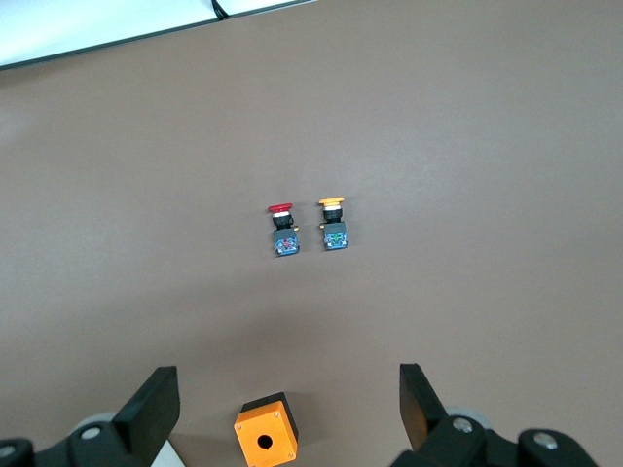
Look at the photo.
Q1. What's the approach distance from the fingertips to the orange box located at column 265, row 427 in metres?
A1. Approx. 0.356m.

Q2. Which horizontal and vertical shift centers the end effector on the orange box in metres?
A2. Left 0.057m and down 0.264m.

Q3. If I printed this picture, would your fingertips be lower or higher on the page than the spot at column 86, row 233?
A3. Lower.

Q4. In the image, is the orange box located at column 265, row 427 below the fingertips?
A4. Yes.

